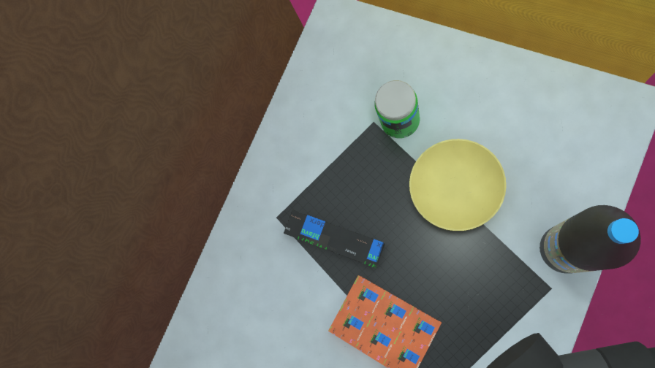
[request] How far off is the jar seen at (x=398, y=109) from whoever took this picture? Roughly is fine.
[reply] 91 centimetres
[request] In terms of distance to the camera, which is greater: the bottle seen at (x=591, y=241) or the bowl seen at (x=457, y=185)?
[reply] the bowl
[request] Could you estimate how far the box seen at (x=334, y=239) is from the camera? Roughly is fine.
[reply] 97 centimetres
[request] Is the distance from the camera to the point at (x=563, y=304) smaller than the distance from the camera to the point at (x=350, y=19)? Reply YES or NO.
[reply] YES
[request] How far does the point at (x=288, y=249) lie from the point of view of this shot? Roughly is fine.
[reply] 103 centimetres
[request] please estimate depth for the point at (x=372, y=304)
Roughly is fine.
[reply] 96 centimetres
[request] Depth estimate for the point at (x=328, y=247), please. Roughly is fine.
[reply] 97 centimetres
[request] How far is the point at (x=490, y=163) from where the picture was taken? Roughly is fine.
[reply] 96 centimetres
